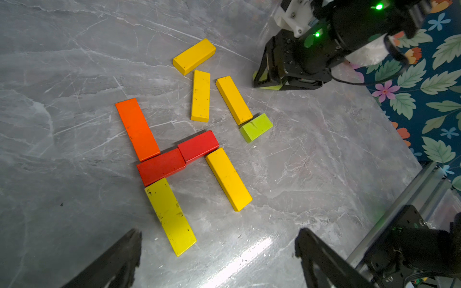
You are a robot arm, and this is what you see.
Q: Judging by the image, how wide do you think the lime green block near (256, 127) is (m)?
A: 0.03 metres or so.
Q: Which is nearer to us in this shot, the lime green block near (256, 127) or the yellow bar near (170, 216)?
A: The yellow bar.
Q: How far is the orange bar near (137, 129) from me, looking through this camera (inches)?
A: 9 inches from the camera.
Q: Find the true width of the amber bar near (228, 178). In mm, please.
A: 32 millimetres, roughly.
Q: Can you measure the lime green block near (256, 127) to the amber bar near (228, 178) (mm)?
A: My estimate is 105 millimetres.
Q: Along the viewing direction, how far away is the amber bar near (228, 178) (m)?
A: 0.25 metres.
